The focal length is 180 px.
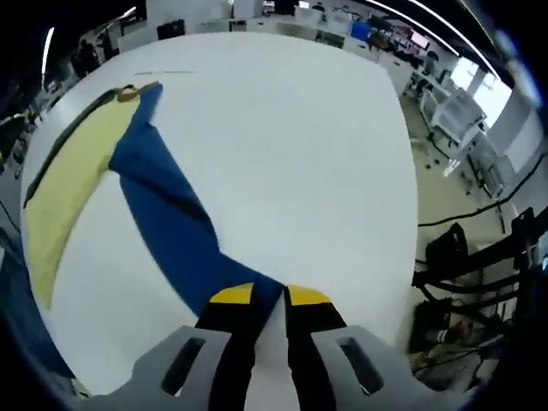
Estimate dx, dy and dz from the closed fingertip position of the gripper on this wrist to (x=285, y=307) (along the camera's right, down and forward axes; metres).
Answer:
(-0.001, 0.015, -0.016)

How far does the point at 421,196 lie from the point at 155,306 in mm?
1675

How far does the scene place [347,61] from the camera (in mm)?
419

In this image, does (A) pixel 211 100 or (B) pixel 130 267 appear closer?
(B) pixel 130 267

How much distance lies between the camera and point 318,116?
223mm

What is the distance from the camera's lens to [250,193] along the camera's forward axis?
6.30 inches

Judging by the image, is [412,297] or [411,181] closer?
[411,181]

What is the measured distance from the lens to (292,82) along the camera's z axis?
27.2 centimetres

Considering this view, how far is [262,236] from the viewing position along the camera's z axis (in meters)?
0.143

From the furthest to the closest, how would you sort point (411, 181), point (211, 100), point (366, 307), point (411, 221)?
point (211, 100) > point (411, 181) > point (411, 221) > point (366, 307)

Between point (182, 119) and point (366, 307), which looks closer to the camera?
point (366, 307)

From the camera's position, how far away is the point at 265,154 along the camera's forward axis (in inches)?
7.16

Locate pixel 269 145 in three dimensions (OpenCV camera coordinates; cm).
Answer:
(-0.1, -6.5, 18.9)

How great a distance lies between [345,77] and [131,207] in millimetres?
478

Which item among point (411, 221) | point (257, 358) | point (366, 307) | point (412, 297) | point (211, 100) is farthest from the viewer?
point (412, 297)

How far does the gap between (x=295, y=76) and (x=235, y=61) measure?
0.163m

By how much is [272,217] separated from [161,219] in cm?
9.7

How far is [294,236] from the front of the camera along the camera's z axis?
5.69 inches

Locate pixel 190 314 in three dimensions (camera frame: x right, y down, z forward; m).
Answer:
(-0.060, 0.081, 0.109)

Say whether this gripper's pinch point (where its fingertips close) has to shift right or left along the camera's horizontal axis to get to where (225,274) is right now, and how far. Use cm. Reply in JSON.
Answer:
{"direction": "left", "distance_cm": 4.4}

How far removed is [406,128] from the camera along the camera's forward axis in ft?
0.827

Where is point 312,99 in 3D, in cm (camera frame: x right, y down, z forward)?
(6.6, -16.8, 24.5)

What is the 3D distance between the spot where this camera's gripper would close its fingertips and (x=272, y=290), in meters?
0.013

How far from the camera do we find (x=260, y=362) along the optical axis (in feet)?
0.315

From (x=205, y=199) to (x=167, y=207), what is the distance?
0.036 m

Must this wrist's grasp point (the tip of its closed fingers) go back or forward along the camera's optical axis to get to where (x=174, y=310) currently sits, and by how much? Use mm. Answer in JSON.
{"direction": "back", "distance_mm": 19}

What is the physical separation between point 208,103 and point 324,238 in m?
0.239
